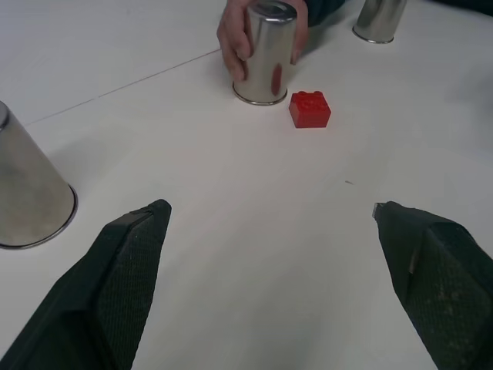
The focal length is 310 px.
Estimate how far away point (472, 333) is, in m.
0.060
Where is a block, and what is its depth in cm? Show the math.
Location: (310, 109)
Edges: (289, 109), (330, 109)
Span in pixels = 330 − 289 = 41 px
Physical span ≈ 4.0 cm
Distance from the camera = focal length × physical span / span in pixels = 310 × 4.0 / 41 = 30.2 cm
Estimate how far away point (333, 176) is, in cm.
26.2
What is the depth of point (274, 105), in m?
0.319
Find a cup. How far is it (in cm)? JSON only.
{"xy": [265, 53], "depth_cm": 29.1}
